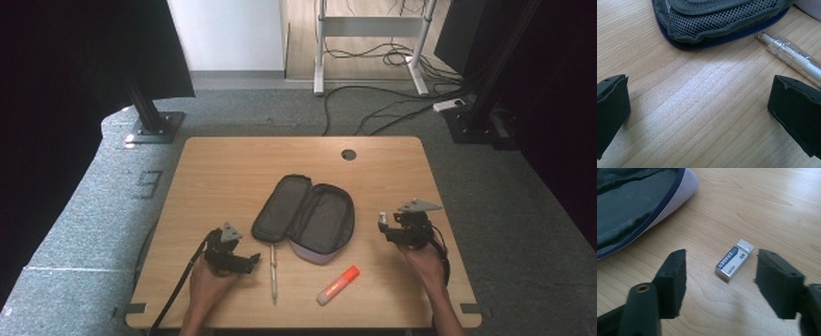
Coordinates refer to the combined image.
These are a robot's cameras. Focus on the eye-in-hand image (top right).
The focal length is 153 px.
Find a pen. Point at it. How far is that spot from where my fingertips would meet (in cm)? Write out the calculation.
Where the fingertips would meet: at (703, 86), depth ≈ 11.2 cm
Pen: at (799, 63), depth ≈ 10.4 cm
Ahead = object depth - fingertip depth = 10.4 - 11.2 = -0.8 cm
Right of the fingertips ≈ 6.6 cm
Down from the fingertips ≈ -1.6 cm
Distance = sqrt(ahead^2 + right^2 + down^2) = sqrt((-0.8)^2 + 6.6^2 + (-1.6)^2) = 6.8 cm
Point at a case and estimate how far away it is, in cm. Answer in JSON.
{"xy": [716, 17], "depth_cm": 10.4}
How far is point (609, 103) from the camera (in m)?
0.069
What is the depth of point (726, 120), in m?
0.095
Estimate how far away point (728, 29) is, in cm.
9.8
